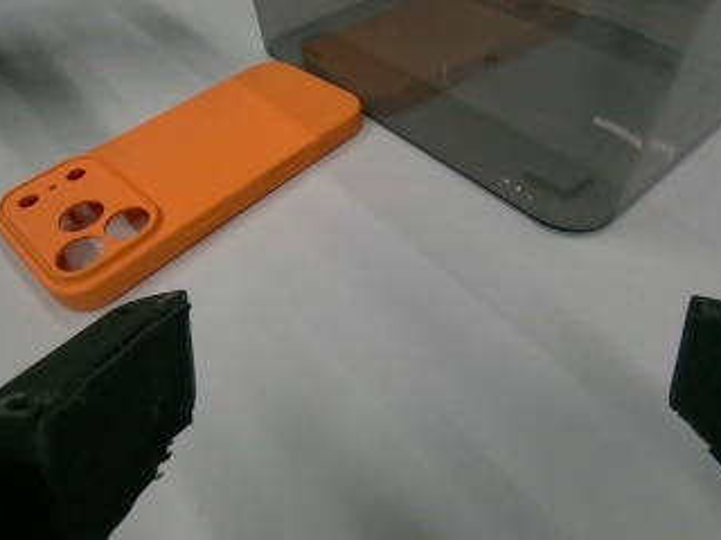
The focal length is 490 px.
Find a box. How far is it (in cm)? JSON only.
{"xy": [546, 93], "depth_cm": 15.6}
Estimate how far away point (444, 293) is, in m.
0.17
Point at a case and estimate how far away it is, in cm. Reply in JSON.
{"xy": [185, 169], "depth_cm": 20.3}
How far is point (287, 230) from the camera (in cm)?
19.4
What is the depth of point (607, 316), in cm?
16.2
